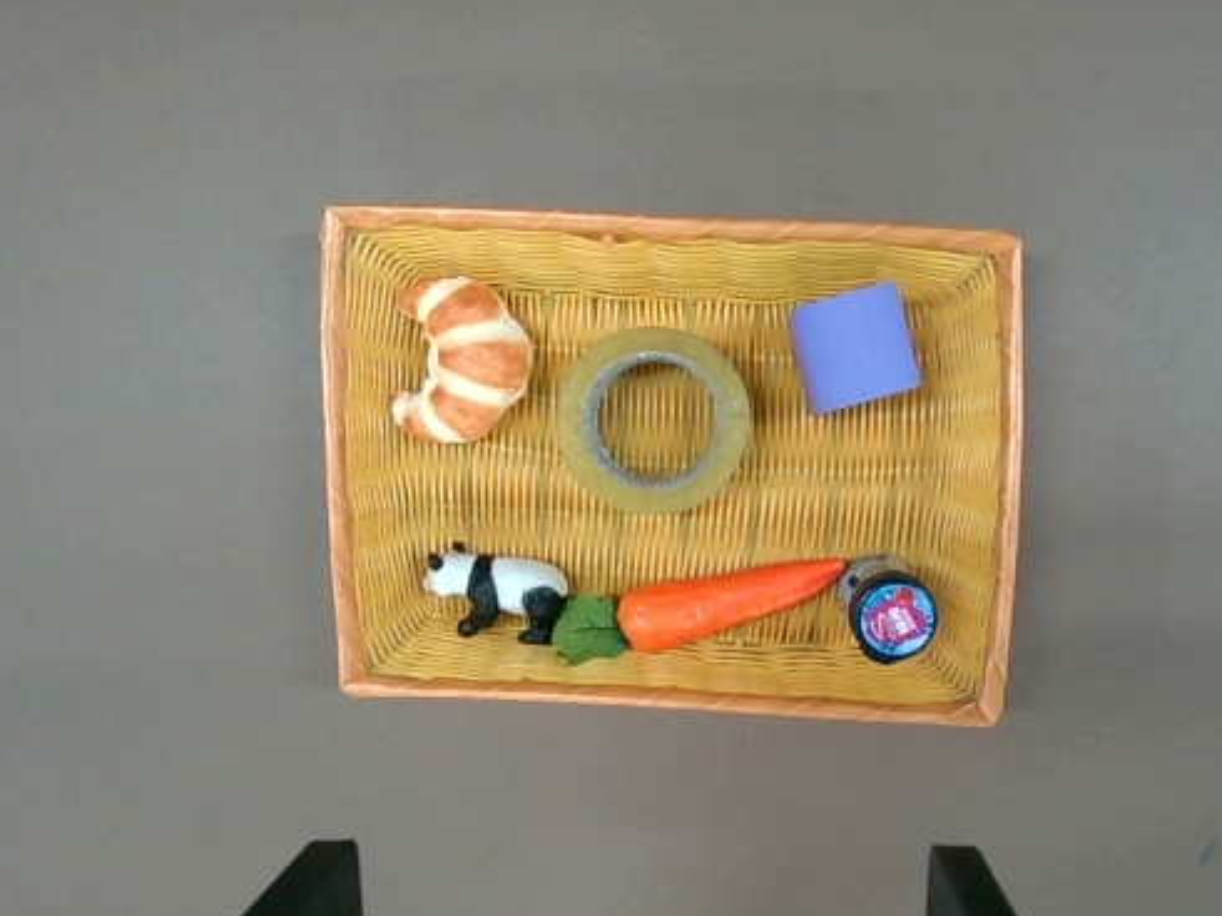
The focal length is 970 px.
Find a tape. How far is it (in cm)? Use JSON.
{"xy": [655, 496], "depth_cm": 57.4}
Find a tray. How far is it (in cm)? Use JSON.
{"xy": [949, 444], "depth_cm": 59.3}
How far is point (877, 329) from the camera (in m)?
0.536
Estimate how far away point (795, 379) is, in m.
0.604
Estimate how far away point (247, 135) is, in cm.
59.8
